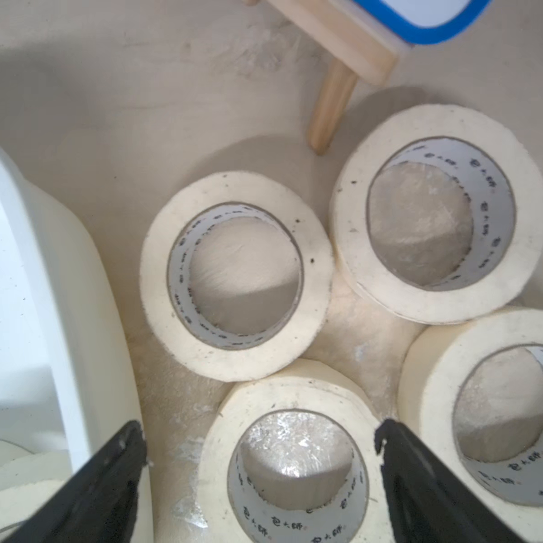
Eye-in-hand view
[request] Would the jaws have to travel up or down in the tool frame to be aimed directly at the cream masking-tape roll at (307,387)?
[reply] down
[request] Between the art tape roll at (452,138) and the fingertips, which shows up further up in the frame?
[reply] the art tape roll at (452,138)
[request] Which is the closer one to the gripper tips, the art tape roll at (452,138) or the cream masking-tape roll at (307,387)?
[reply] cream masking-tape roll
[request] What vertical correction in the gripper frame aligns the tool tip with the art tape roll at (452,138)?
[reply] up 2.9 inches
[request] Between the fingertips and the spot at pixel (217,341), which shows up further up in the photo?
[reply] the spot at pixel (217,341)
